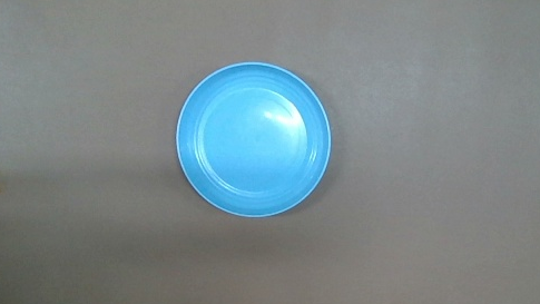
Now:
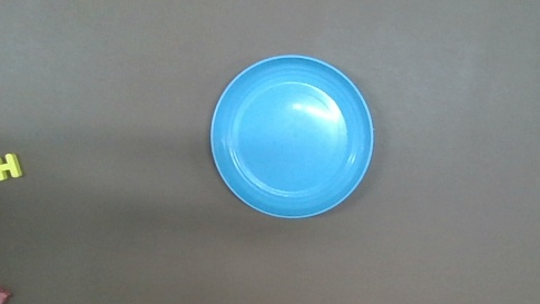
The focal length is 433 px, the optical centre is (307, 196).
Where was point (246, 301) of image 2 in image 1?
[221, 301]
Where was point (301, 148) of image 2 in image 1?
[264, 150]
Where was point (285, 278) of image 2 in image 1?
[257, 276]
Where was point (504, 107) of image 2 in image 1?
[453, 100]
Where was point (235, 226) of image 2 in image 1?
[206, 228]
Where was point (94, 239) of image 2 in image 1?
[70, 250]
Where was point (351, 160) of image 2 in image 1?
[312, 159]
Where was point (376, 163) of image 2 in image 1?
[337, 160]
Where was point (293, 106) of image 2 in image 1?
[254, 110]
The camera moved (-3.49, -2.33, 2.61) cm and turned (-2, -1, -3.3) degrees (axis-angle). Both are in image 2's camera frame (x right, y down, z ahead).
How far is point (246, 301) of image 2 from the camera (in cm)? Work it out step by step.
In image 1: (221, 301)
Lens distortion: small
Without the rotation = (221, 301) rotated by (2, 1, 3.3) degrees = (224, 280)
Disparity in x = 224 - 246 = -22 px
Pixels from centre = 224 - 307 = -83 px
Depth = (focal length × move right - pixels from centre × move ahead) / disparity = (433 × (-3.49) - (-83) × 2.61) / (-22) = (-1511.17 - (-216.63)) / (-22) = -1294.54 / (-22) = 58.8 cm
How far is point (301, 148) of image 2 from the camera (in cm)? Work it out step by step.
In image 1: (264, 150)
Lens distortion: small
Without the rotation = (264, 150) rotated by (2, 1, 3.3) degrees = (275, 133)
Disparity in x = 275 - 301 = -26 px
Pixels from centre = 275 - 307 = -32 px
Depth = (focal length × move right - pixels from centre × move ahead) / disparity = (433 × (-3.49) - (-32) × 2.61) / (-26) = (-1511.17 - (-83.52)) / (-26) = -1427.65 / (-26) = 54.9 cm
